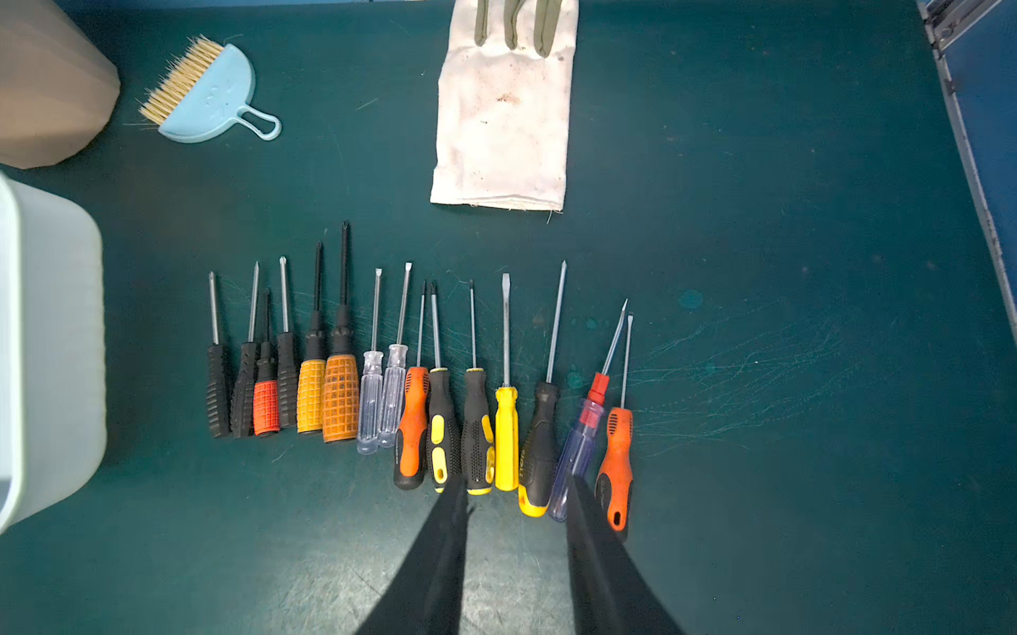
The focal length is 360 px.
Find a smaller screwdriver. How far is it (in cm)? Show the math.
Position in the image: (217, 395)
Edges: (216, 294), (218, 437)
Apparent size = √((218 - 216)² + (437 - 294)²) = 143 px
Actual size ≈ 12.4 cm
Distance = focal length × actual size / apparent size = 360 × 12.4 / 143 = 31.2 cm
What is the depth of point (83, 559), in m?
0.288
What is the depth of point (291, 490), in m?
0.290
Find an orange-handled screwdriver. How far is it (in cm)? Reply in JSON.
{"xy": [411, 451], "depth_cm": 26.9}
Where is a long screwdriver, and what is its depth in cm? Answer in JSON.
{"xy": [577, 453], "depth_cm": 26.6}
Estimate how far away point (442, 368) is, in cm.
30.1
